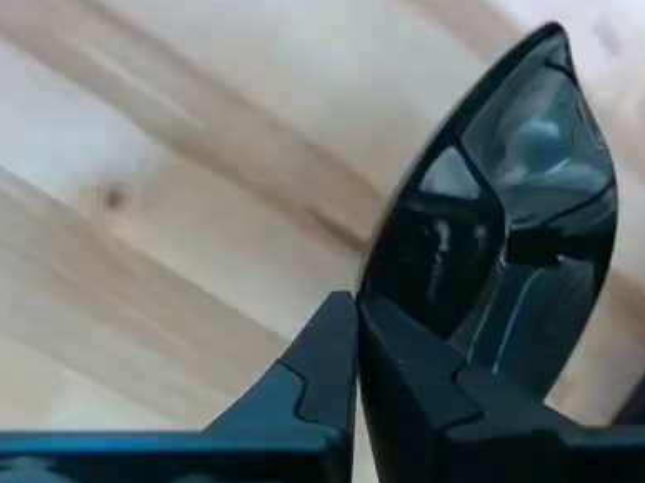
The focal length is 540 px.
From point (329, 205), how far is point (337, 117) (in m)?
0.028

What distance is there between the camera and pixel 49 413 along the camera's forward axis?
172 millimetres

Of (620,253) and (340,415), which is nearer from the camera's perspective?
(340,415)

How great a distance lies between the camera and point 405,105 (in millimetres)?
174

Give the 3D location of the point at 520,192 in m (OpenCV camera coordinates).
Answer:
(0.045, -0.011, 0.124)

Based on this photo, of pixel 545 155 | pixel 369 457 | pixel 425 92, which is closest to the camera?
pixel 545 155

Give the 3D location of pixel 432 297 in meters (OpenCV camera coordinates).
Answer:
(0.025, 0.012, 0.122)

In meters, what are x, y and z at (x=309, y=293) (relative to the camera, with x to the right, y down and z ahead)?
(-0.004, 0.017, 0.181)

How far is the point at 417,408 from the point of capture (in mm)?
67

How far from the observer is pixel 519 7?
0.175 meters

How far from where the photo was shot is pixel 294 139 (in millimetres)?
169

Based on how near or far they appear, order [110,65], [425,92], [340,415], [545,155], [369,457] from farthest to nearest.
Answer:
1. [369,457]
2. [425,92]
3. [110,65]
4. [545,155]
5. [340,415]

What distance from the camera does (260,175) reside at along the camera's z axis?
0.557 ft

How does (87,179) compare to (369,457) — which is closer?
(87,179)

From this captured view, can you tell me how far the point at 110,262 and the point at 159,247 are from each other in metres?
0.015

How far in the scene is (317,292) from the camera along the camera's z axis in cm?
18.1

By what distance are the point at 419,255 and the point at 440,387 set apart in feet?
0.175

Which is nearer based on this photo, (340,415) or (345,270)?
(340,415)

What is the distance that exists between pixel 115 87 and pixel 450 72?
0.104 meters

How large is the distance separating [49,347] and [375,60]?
0.444 feet

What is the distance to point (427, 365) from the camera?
74 mm

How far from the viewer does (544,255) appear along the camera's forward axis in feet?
0.429

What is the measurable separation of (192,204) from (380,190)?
6.0 cm
